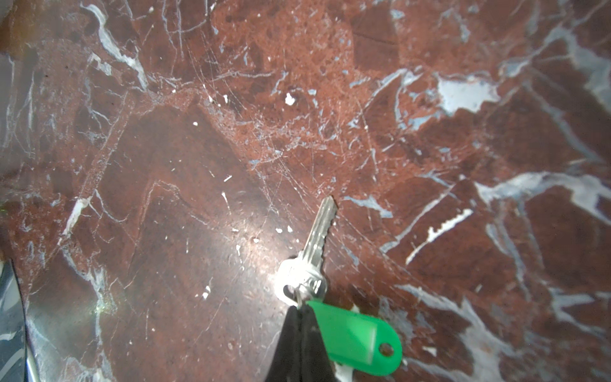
Tell me if point 336,17 is beyond 20 centimetres from the camera.
a. No
b. Yes
a
Tell me if point 372,294 is beyond 8 centimetres from the camera.
a. No
b. Yes
b
Tell me if point 157,63 is beyond 7.2 centimetres from the camera.
a. Yes
b. No
a
Tell me if point 94,167 is beyond 7 centimetres from the camera.
a. No
b. Yes
b
Tell me if point 424,142 is beyond 20 centimetres from the camera.
a. No
b. Yes
a
Tell me if point 344,222 is beyond 13 centimetres from the camera.
a. Yes
b. No
b
